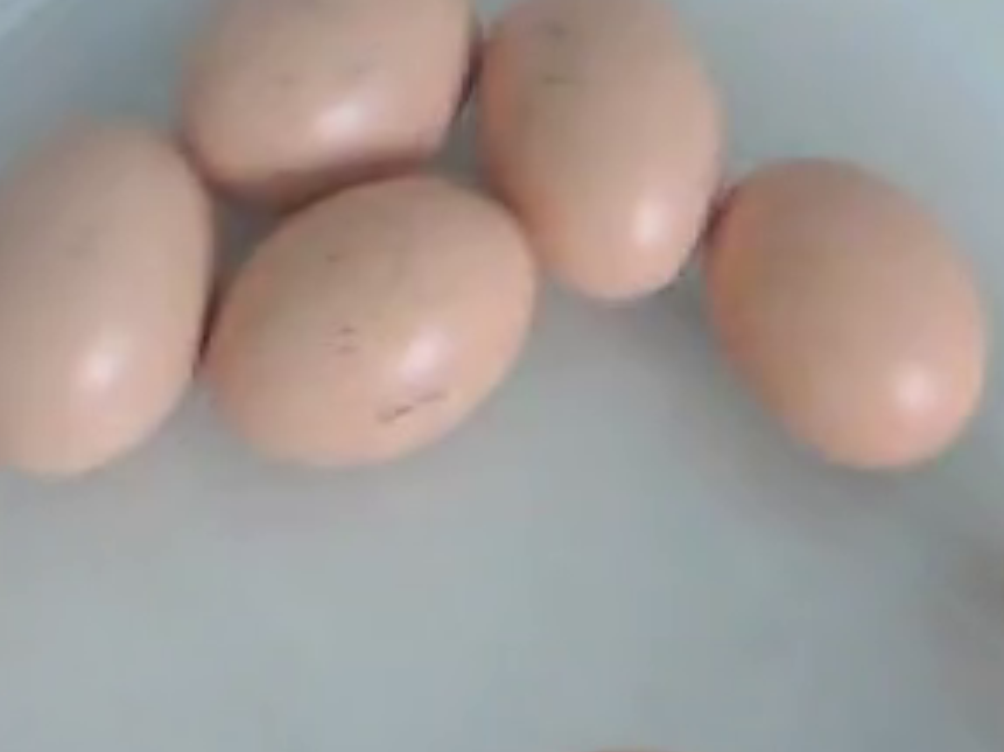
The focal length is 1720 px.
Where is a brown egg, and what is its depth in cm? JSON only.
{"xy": [841, 292], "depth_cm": 28.5}
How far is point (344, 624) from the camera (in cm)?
30.8
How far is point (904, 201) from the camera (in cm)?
29.5
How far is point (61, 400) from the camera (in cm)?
27.0
